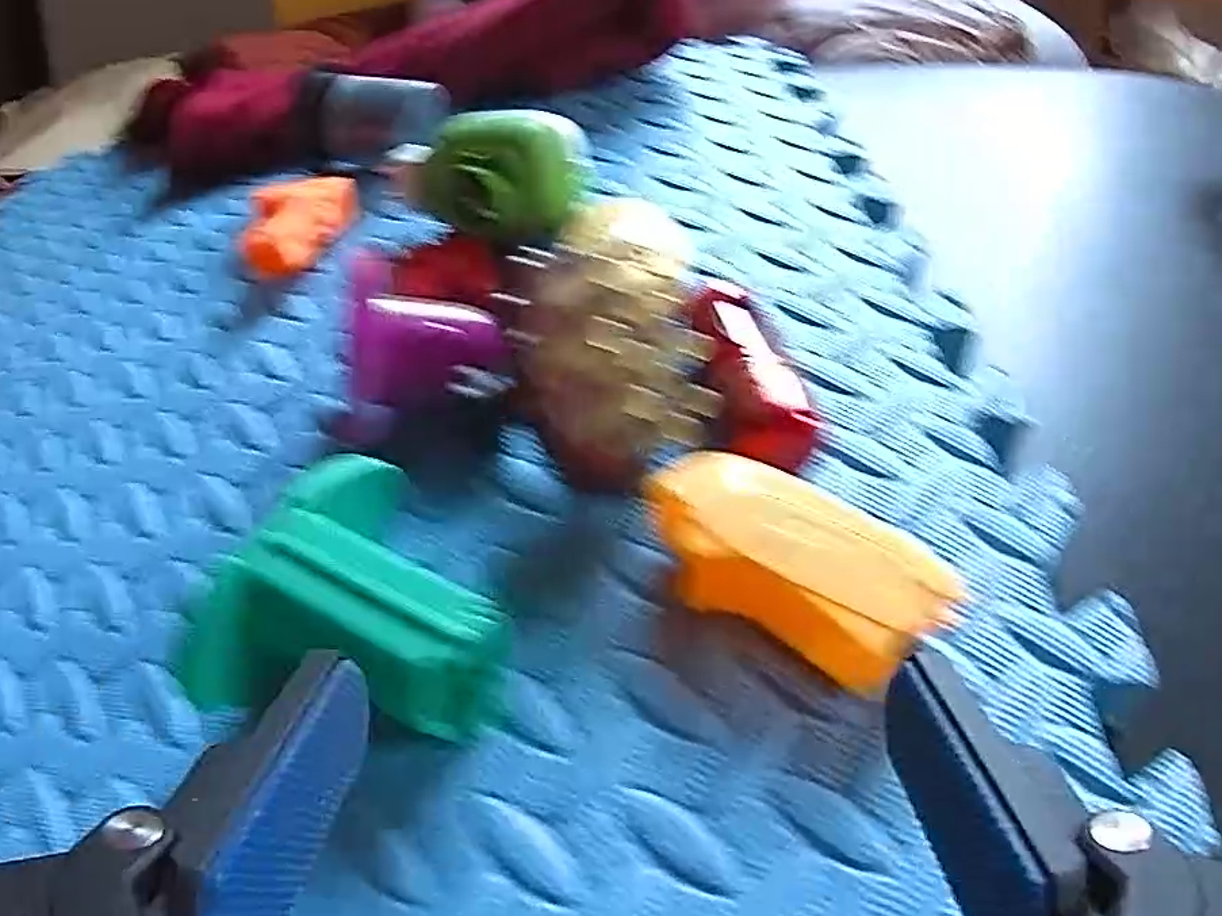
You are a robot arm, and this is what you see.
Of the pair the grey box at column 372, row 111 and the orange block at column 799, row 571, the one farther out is the grey box.
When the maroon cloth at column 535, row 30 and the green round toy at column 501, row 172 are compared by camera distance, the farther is the maroon cloth.
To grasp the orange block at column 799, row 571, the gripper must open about 35 mm.
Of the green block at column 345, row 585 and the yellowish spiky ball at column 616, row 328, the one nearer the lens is the green block.
